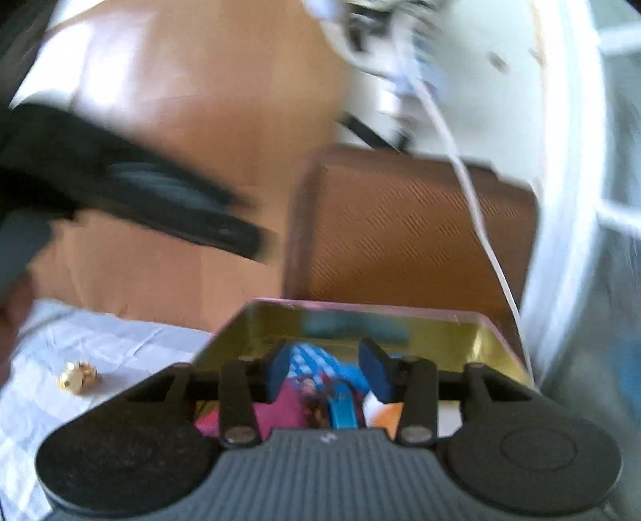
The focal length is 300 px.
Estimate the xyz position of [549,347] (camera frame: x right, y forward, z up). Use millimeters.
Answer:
(374, 395, -118)

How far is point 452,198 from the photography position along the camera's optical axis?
0.334m

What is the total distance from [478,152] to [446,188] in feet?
0.278

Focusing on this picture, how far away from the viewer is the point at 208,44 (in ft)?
0.849

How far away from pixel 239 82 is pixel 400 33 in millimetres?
190

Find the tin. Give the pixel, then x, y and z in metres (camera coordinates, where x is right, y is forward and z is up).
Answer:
(421, 335), at (0.107, 0.331, -0.067)

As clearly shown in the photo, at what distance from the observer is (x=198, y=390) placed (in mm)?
80

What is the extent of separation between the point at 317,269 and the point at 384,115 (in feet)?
0.679

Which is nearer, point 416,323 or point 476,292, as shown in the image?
point 416,323

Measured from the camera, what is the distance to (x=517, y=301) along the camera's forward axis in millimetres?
395

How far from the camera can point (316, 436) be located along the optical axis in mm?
56

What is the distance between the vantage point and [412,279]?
37.1 cm

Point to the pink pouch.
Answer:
(285, 413)

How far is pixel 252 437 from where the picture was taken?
0.181 ft

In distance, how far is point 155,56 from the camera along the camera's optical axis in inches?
10.08

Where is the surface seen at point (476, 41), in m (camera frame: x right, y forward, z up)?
(0.210, 0.286, 0.336)

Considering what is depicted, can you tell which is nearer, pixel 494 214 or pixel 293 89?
pixel 293 89

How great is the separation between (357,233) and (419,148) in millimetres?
136

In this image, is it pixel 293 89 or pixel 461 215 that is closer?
pixel 293 89
